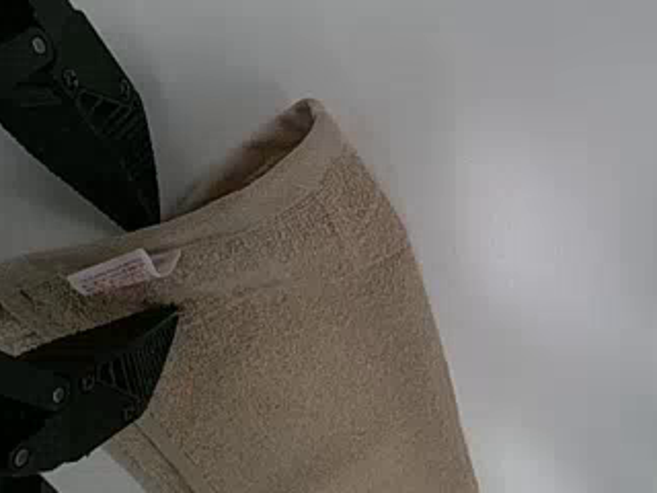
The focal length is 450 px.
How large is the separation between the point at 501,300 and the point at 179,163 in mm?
203

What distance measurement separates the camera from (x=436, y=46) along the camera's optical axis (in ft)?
0.635

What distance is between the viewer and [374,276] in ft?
0.725

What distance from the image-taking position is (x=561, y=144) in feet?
0.793

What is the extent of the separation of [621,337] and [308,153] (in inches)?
11.88

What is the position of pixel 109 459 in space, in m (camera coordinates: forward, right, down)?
(0.214, -0.105, 0.102)

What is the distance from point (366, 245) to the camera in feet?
0.690

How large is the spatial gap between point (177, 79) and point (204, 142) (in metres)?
0.025

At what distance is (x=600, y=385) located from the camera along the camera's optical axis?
35.4 cm

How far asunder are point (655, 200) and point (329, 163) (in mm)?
241

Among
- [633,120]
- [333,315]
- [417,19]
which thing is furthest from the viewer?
[633,120]

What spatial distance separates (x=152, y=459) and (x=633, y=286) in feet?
1.094

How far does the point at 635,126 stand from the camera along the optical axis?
0.258 m

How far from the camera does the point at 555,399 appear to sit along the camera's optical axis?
0.337 metres

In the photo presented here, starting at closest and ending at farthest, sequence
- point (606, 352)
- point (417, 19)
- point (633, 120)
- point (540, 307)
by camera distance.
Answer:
point (417, 19)
point (633, 120)
point (540, 307)
point (606, 352)

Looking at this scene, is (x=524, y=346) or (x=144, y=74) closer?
(x=144, y=74)

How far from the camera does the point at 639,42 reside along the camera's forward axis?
235mm

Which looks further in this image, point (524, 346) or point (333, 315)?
point (524, 346)

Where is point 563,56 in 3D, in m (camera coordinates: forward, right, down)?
(0.221, 0.118, -0.096)

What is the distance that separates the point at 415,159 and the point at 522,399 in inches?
8.35

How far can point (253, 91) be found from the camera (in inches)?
6.81

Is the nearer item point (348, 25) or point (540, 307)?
point (348, 25)

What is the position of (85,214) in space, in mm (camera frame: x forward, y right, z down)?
(168, -92, -12)
